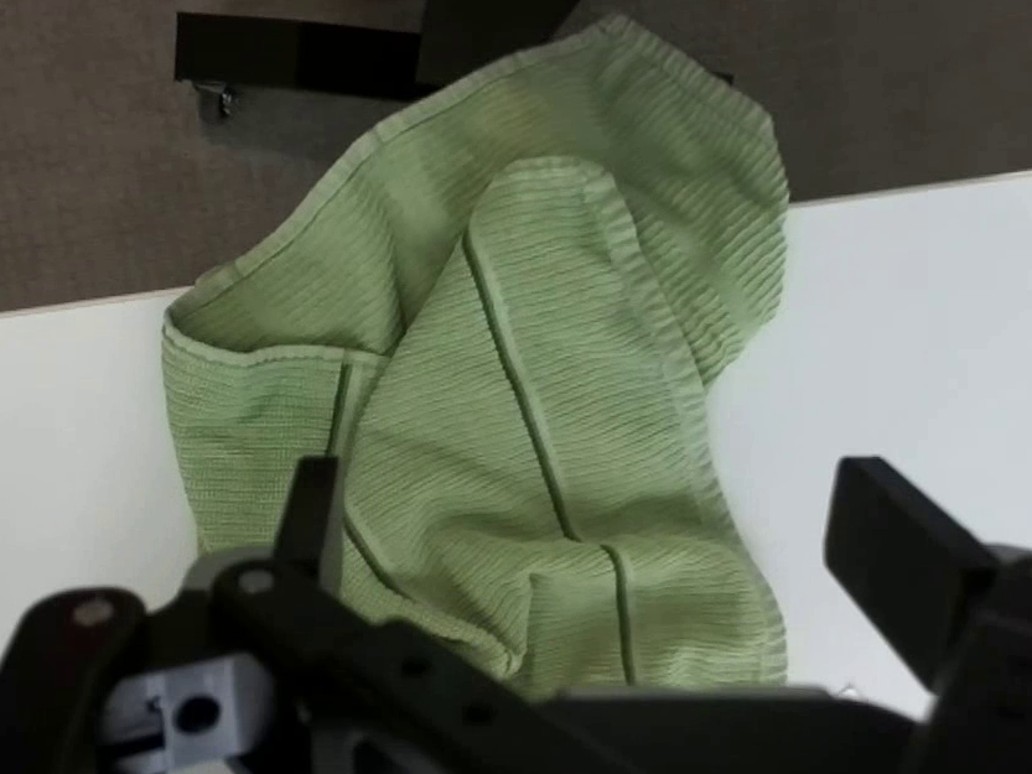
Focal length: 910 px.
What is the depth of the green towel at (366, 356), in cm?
37.4
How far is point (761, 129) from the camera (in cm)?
38.9
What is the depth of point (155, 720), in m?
0.112
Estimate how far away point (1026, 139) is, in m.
1.163
